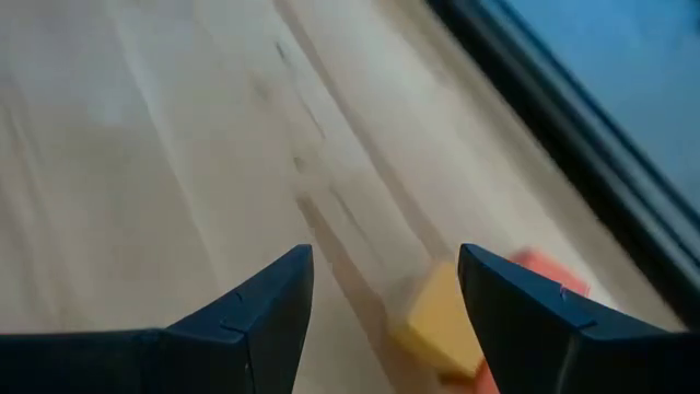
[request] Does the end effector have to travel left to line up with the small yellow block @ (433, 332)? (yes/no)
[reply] no
